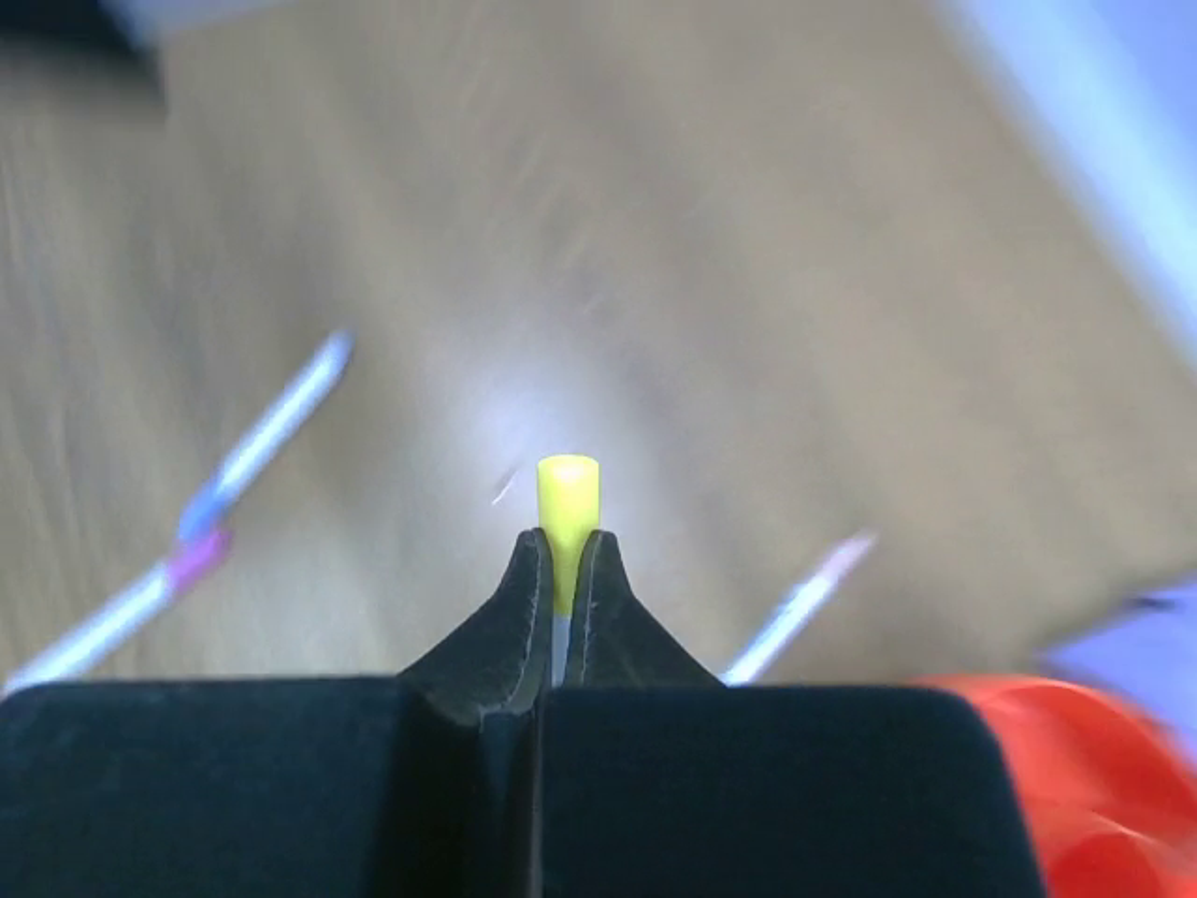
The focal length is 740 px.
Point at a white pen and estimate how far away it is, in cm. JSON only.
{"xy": [322, 373], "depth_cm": 41.5}
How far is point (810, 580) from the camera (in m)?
0.394
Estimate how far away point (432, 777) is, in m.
0.046
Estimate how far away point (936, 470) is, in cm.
41.9
